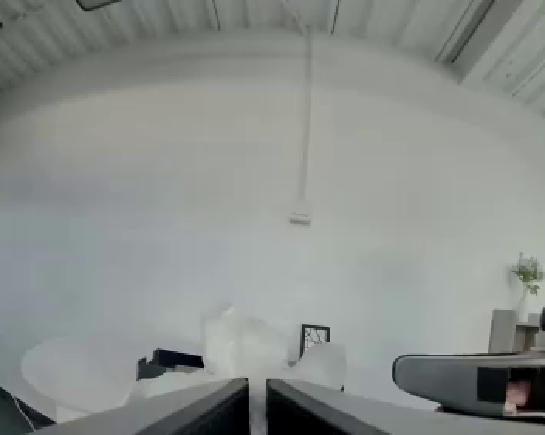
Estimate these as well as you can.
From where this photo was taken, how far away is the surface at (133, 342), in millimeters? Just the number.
786
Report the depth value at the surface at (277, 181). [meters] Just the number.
1.018
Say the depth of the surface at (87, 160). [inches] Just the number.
41.9
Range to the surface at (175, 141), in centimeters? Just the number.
108.3
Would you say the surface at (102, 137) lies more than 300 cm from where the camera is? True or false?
False
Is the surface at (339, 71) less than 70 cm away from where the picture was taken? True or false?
False
